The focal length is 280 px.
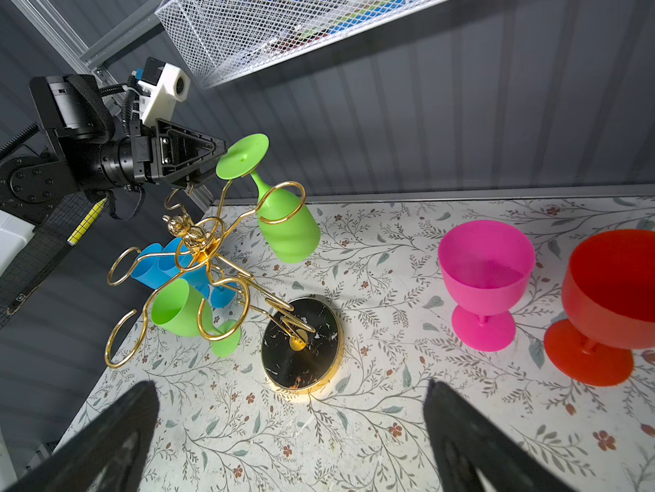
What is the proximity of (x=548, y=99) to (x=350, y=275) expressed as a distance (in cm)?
38.3

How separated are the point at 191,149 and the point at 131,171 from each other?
0.073 metres

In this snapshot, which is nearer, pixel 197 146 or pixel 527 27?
pixel 197 146

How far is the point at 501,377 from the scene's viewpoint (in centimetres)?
38.9

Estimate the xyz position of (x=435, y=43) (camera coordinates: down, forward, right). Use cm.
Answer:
(-26.8, 40.6, 14.8)

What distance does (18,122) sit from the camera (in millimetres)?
503

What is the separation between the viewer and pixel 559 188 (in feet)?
1.677

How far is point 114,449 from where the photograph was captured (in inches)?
2.48

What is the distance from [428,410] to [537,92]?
0.485 meters

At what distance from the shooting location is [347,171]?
65.4 centimetres

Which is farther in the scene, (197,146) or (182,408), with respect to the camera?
(182,408)

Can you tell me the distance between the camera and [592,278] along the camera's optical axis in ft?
1.019

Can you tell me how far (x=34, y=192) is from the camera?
248 mm

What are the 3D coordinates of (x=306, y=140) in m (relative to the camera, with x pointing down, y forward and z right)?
(-0.223, 0.614, -0.052)

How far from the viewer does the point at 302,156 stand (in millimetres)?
657

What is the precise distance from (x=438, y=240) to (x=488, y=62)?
25.9 cm
